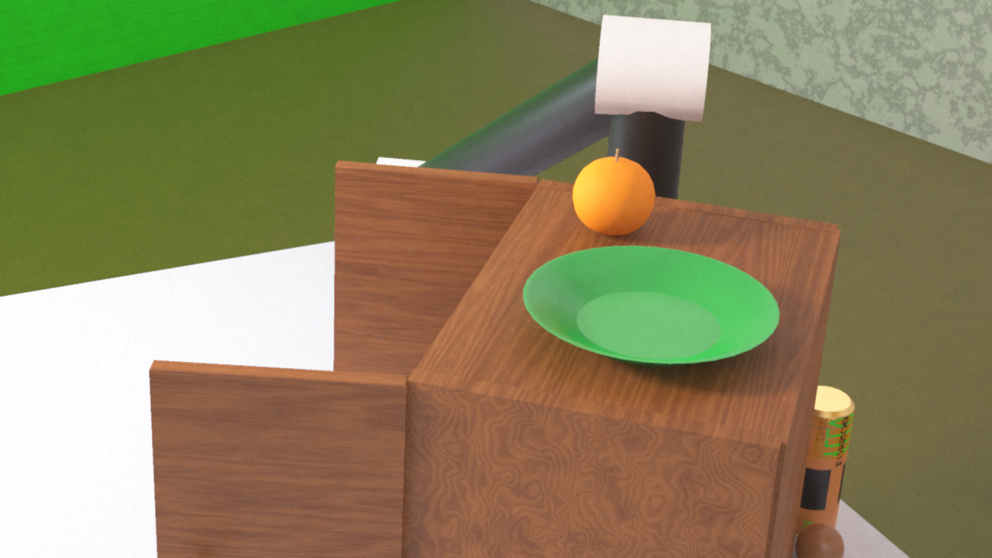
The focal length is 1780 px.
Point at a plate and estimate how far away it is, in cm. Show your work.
Pixel: (651, 304)
Edge pixels: (523, 295), (778, 317)
Span in the image = √((778 − 523)² + (317 − 295)²) = 256 px
Physical span ≈ 18.1 cm
Depth = focal length × physical span ÷ span in the image = 1780 × 18.1 ÷ 256 = 125.9 cm
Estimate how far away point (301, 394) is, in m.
1.197
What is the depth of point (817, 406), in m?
1.553
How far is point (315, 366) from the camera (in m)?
1.843
